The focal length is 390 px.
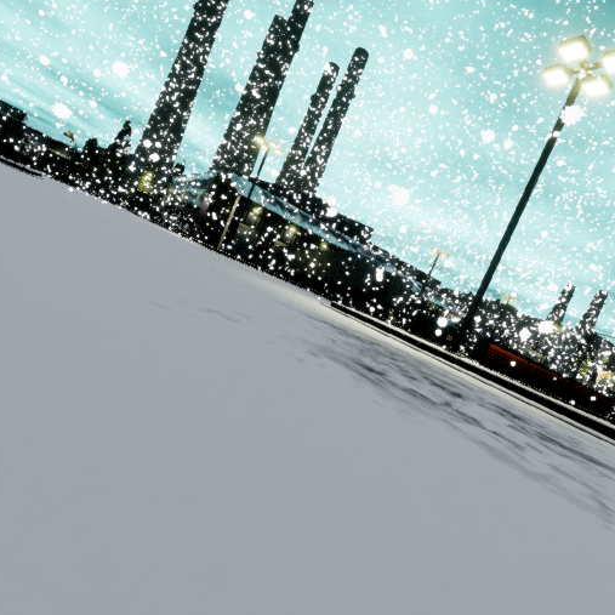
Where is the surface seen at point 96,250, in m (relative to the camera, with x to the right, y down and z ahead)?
(-1.88, -0.50, 3.46)

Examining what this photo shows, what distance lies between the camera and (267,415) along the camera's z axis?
1.30 meters

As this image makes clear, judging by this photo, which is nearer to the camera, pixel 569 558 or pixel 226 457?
pixel 226 457

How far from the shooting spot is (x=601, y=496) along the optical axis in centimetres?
222

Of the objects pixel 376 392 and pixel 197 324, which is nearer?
pixel 197 324

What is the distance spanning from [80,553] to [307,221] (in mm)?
44116

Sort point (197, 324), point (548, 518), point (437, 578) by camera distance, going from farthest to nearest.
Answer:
point (197, 324)
point (548, 518)
point (437, 578)

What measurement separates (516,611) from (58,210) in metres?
7.25

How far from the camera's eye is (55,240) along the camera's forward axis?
299 cm

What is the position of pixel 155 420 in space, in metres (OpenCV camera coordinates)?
(-0.38, 0.28, 0.96)

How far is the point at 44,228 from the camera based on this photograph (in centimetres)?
337

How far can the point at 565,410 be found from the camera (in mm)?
7654

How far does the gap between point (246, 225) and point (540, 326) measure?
41.5m

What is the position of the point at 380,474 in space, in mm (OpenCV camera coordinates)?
(224, 518, 1182)

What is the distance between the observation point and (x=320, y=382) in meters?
2.06

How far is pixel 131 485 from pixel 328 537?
0.39 m

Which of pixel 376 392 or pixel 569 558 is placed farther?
pixel 376 392

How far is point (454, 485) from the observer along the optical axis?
4.50 ft

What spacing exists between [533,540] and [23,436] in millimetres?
1380

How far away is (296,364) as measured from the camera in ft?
7.41

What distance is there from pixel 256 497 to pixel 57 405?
1.53 feet

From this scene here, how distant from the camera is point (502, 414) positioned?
164 inches

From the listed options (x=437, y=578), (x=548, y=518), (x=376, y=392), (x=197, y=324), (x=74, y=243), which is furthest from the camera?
(x=74, y=243)
